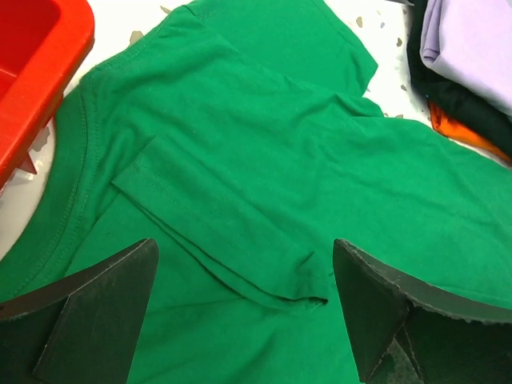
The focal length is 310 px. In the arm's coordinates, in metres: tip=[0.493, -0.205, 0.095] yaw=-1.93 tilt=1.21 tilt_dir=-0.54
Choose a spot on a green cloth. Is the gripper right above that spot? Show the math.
Green cloth: at (214, 147)
Where the gripper would land: (198, 262)
Gap right in the picture ≈ 0.006 m
Gap up in the picture ≈ 0.088 m
Picture right, in the arm's axes = (cos(yaw), sin(yaw)) = (cos(-1.93), sin(-1.93)) = (-0.352, -0.936)
Picture up, in the arm's axes = (-sin(yaw), cos(yaw)) = (0.936, -0.352)
Move = gap right · picture right + gap up · picture up = 0.006 · (-0.352, -0.936) + 0.088 · (0.936, -0.352) = (0.080, -0.037) m
New position = tip + move = (0.493, -0.205) + (0.080, -0.037) = (0.573, -0.242) m
Distance to move = √(0.080² + (-0.037)²) = 0.088 m
Lined up (within 0.02 m)? 0.088 ≥ 0.02, so no
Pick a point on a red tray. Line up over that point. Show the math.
Red tray: at (54, 34)
Where the gripper would land: (198, 262)
Gap right in the picture ≈ -0.093 m
Gap up in the picture ≈ 0.085 m
Picture right, in the arm's axes = (cos(yaw), sin(yaw)) = (cos(-1.93), sin(-1.93)) = (-0.352, -0.936)
Picture up, in the arm's axes = (-sin(yaw), cos(yaw)) = (0.936, -0.352)
Move = gap right · picture right + gap up · picture up = -0.093 · (-0.352, -0.936) + 0.085 · (0.936, -0.352) = (0.112, 0.057) m
New position = tip + move = (0.493, -0.205) + (0.112, 0.057) = (0.605, -0.148) m
Distance to move = √(0.112² + 0.057²) = 0.126 m
Lined up to begin with (within 0.02 m)? 0.126 ≥ 0.02, so no
